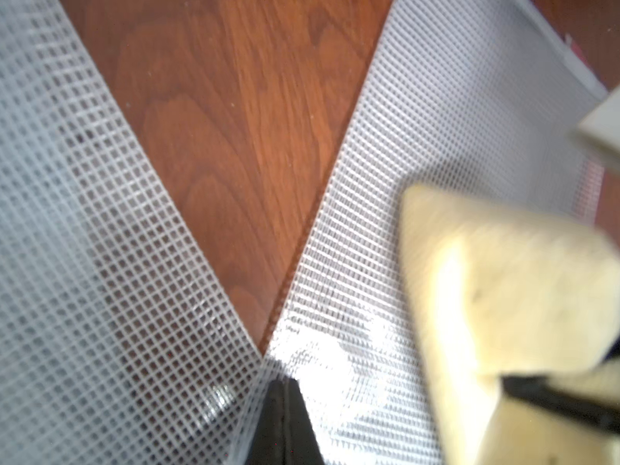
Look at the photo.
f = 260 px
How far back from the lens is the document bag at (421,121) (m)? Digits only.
0.121
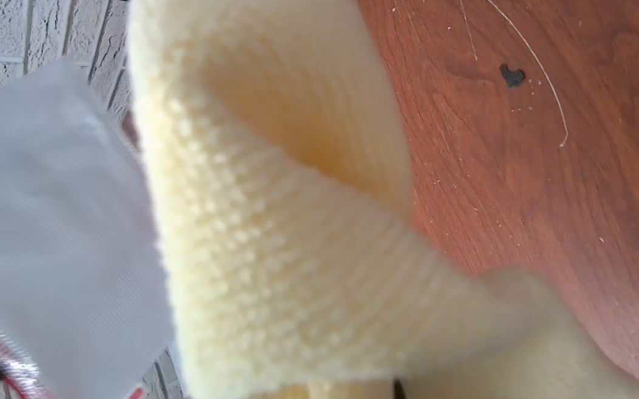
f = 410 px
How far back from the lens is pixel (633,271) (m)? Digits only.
0.220
